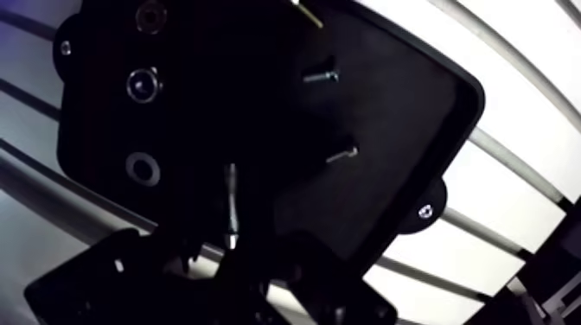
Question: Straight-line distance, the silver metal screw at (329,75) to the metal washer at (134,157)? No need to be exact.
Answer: 12 centimetres

